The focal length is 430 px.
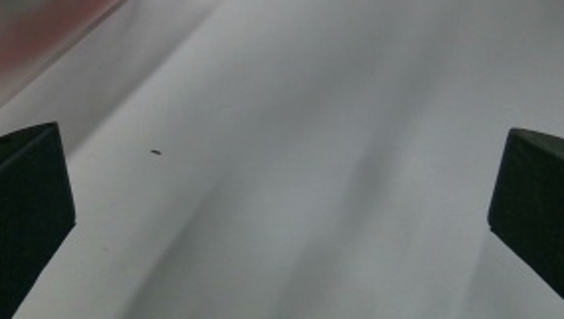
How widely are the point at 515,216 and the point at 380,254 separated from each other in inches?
2.01

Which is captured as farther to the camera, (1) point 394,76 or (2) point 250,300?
(1) point 394,76

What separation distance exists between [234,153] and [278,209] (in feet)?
0.083

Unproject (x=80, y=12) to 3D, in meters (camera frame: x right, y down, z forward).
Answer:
(-0.079, -0.058, 0.162)

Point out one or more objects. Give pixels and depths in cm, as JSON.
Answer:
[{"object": "white mat", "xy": [347, 111], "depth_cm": 15.7}]

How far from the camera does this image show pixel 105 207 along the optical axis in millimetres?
136

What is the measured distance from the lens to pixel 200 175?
0.467 feet

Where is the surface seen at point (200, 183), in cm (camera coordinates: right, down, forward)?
(-2.7, 0.8, 14.1)

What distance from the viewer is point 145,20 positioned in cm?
17.8

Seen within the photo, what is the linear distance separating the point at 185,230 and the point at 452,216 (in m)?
0.083

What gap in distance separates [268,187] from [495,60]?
10.3cm

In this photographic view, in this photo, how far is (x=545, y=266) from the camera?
8.0cm

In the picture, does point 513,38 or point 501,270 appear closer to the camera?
point 501,270

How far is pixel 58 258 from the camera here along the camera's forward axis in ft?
0.416

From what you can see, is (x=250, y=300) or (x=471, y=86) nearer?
(x=250, y=300)

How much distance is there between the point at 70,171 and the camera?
0.142 m

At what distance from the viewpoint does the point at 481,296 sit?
12.6 cm

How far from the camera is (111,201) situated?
137 millimetres
